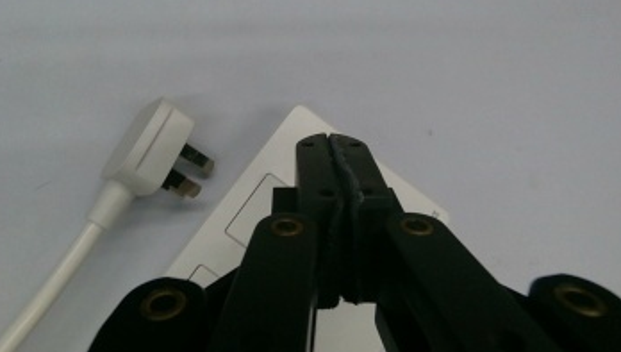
[request] Depth estimate for the spot at pixel 65,93, please. Reply in plain English.
[reply] I'd say 17.0cm.
[request] depth from camera for the spot at pixel 391,86
Reply in plain English.
[reply] It's about 20.9cm away.
[request] When you look at this photo, can you tell me which of the two, the spot at pixel 423,186 or the spot at pixel 68,163, is positioned farther away from the camera that took it? Reply in plain English.
[reply] The spot at pixel 423,186 is further.
[request] how far away is the spot at pixel 559,231 from the camera in this shot
Reply in plain English.
[reply] Its depth is about 21.2cm.
[request] how far away is the spot at pixel 388,49 from the camera in this shot
Reply in plain English.
[reply] 21.3cm.
[request] How far is the spot at pixel 65,93 from the spot at pixel 430,147? Reply in plain English.
[reply] Straight line: 17.9cm.
[request] What is the distance between the camera and the spot at pixel 430,147? Reply in plain English.
[reply] Maybe 20.6cm.
